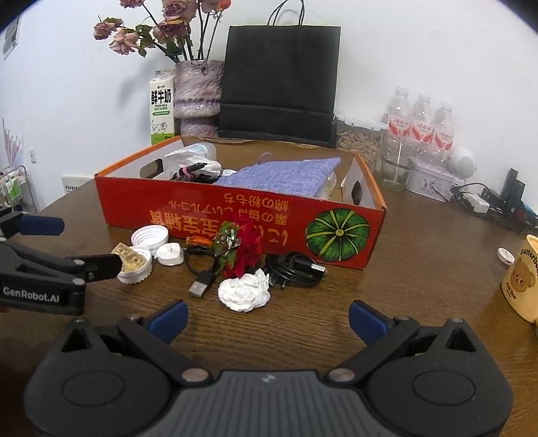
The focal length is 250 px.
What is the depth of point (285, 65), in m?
0.426
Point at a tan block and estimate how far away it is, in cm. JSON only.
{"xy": [135, 264], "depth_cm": 20.3}
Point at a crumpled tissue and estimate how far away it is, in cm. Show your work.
Pixel: (244, 292)
Opposite edges: (220, 301), (268, 285)
Size in the image = √((268 - 220)² + (301 - 285)²) = 51 px
Actual size ≈ 4.1 cm
Depth = focal length × actual size / size in the image = 250 × 4.1 / 51 = 20.1 cm
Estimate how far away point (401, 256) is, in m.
0.272
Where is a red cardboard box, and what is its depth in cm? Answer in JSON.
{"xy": [202, 208], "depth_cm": 23.7}
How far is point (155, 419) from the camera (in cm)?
3.8
